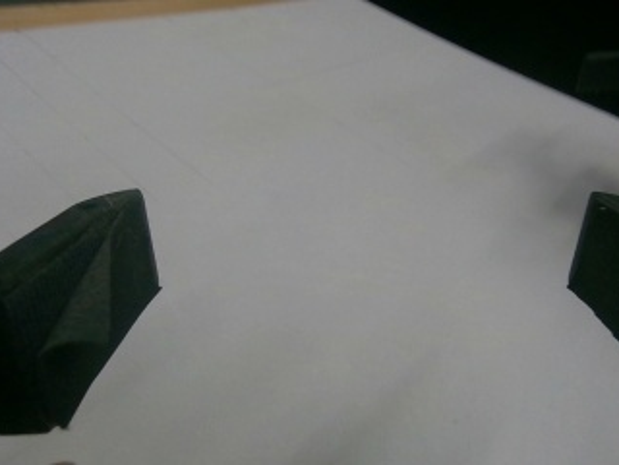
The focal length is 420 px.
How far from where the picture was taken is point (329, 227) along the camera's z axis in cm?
23.1

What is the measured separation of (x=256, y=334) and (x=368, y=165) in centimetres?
15.1

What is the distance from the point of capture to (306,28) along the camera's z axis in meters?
0.460

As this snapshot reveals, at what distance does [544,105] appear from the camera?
426 millimetres

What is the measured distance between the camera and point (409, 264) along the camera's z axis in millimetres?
220

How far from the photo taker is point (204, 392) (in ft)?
0.510

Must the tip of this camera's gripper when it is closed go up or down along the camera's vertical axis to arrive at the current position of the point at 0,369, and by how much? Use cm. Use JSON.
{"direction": "down", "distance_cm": 2.3}

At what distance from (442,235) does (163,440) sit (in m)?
0.174

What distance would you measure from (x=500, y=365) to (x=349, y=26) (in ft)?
1.430

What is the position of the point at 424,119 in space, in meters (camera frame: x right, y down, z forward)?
(0.098, -0.096, 0.350)

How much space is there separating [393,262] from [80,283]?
171 millimetres

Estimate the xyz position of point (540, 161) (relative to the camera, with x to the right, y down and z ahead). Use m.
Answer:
(0.191, -0.058, 0.332)

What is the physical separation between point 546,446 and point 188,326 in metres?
0.151

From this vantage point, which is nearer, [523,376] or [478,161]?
[523,376]

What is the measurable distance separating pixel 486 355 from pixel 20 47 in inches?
14.50

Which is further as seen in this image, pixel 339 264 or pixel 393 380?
pixel 339 264

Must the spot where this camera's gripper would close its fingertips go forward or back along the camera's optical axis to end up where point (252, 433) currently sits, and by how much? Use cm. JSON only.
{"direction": "forward", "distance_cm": 4.0}

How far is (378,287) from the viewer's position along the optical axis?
20.5 centimetres

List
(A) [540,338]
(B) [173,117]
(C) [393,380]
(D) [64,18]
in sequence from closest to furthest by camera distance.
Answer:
(C) [393,380]
(A) [540,338]
(B) [173,117]
(D) [64,18]

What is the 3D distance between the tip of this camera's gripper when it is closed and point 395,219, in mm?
143

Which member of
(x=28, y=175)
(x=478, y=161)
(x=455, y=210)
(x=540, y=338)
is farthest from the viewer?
(x=478, y=161)

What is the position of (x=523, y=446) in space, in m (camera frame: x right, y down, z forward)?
(0.083, 0.084, 0.156)

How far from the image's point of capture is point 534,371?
0.183 m

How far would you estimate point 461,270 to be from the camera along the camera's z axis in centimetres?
22.3

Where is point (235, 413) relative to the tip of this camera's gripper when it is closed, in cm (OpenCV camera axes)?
(-3.9, 6.9, 4.4)

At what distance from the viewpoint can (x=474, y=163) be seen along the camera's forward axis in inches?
12.22

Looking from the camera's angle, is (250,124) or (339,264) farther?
(250,124)
